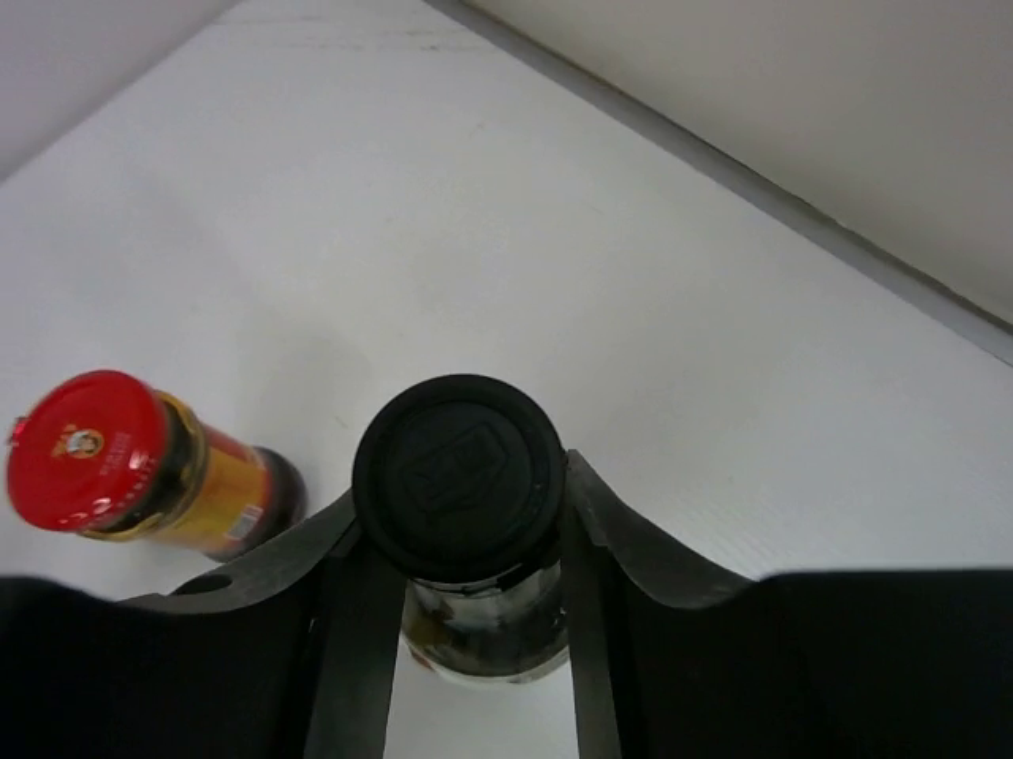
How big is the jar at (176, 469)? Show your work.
Real size ≈ 14.5 cm
Edge pixels: (11, 435), (304, 496)
Size in pixels = √((304 − 11)² + (496 − 435)²) = 299 px
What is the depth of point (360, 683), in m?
0.089
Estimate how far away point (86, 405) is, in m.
0.244
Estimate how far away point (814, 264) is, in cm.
36.3
